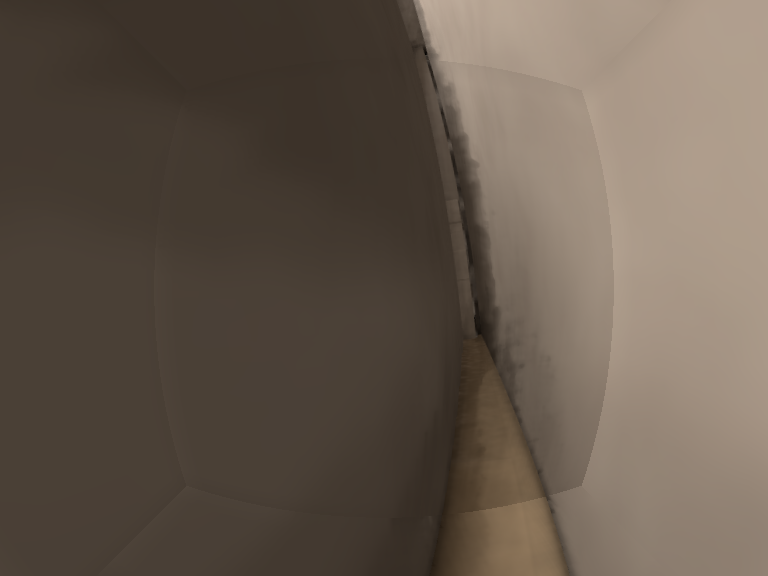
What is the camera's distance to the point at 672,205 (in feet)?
0.354

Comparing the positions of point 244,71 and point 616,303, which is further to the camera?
point 616,303

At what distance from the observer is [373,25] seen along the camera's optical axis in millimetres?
359

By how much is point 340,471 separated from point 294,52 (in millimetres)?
207

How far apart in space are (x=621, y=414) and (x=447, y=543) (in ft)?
1.163

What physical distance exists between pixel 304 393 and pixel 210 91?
0.107m

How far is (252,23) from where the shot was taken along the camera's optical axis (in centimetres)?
7.7

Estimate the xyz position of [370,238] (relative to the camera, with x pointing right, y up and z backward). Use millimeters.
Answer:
(-9, 35, -204)

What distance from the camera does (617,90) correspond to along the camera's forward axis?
0.410 ft

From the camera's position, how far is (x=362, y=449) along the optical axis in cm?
14.2

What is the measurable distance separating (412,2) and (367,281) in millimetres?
4130

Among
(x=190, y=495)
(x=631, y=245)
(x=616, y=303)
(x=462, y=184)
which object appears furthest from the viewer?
(x=462, y=184)

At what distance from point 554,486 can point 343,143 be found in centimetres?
56.2

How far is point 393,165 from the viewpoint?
12.91 inches

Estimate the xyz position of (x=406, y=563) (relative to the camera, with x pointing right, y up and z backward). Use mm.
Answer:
(21, -253, -183)

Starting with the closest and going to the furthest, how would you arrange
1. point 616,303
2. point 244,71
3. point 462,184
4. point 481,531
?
point 244,71
point 616,303
point 481,531
point 462,184

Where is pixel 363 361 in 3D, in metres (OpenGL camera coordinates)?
(-0.012, -0.042, -0.162)

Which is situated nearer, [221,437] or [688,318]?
[221,437]

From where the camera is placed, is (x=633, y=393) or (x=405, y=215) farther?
(x=405, y=215)

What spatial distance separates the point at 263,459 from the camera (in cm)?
7.1

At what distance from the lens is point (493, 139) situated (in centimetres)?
64.7

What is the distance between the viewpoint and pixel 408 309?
0.304 meters

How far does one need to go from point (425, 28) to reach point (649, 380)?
3158 millimetres
